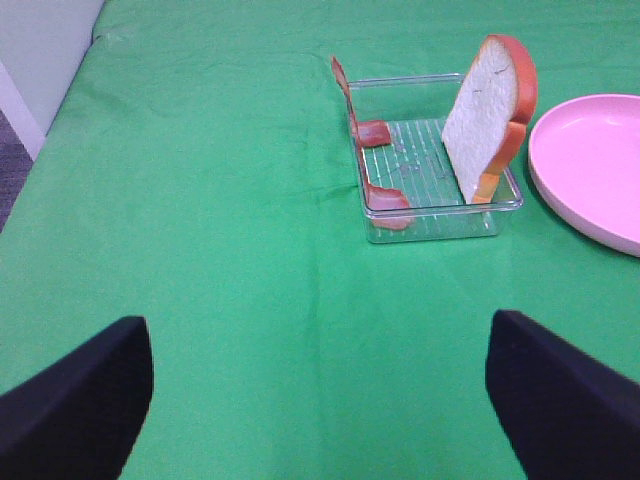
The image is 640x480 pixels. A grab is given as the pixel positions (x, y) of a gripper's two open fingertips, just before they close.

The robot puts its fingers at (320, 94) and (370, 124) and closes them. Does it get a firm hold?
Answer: Yes

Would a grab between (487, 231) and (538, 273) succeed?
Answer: No

